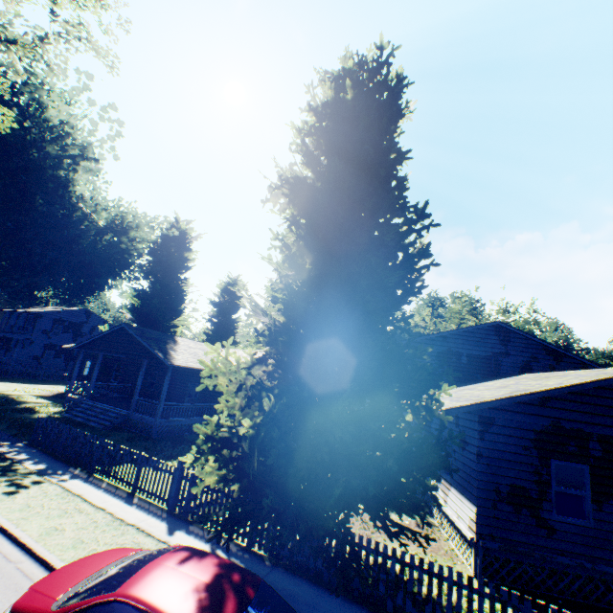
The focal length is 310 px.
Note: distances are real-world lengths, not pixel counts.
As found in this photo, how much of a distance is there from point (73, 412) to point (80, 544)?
16.8 m

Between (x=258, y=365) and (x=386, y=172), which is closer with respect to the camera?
(x=258, y=365)

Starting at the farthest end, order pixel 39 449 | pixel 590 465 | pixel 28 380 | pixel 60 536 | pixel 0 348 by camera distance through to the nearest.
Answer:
1. pixel 0 348
2. pixel 28 380
3. pixel 39 449
4. pixel 590 465
5. pixel 60 536

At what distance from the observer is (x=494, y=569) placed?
9.32 metres

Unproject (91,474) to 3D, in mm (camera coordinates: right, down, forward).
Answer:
(-8046, 6290, 11469)

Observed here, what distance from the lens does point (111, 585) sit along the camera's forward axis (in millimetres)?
4340

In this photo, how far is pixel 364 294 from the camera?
7152 millimetres

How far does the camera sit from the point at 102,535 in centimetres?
778

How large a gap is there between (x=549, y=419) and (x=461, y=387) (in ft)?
21.1

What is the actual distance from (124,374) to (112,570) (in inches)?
1079

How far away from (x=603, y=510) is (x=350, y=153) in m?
12.4

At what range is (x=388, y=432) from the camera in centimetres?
620

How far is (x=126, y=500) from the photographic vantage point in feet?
32.4

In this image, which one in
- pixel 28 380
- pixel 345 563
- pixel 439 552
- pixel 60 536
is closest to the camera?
pixel 345 563

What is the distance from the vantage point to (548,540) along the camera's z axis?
866 cm

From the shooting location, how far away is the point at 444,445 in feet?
23.7

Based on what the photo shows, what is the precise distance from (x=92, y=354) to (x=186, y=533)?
93.5ft

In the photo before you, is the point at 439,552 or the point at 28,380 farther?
the point at 28,380

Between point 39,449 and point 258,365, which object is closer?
point 258,365

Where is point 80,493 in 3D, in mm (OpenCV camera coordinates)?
(-7256, 6023, 9859)

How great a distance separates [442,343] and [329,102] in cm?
1619

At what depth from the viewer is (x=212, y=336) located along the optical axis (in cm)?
3950

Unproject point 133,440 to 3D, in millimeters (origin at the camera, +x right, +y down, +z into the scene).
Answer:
(-9836, 7602, 17438)
